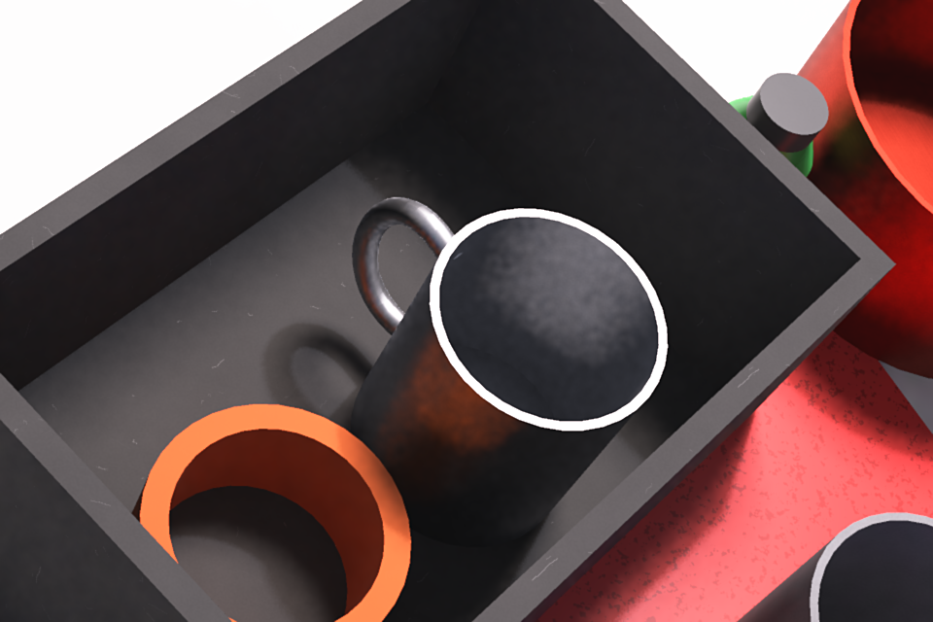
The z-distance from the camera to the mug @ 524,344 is 82.1 cm.
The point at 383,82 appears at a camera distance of 81.7 cm.
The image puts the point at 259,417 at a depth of 73.6 cm.
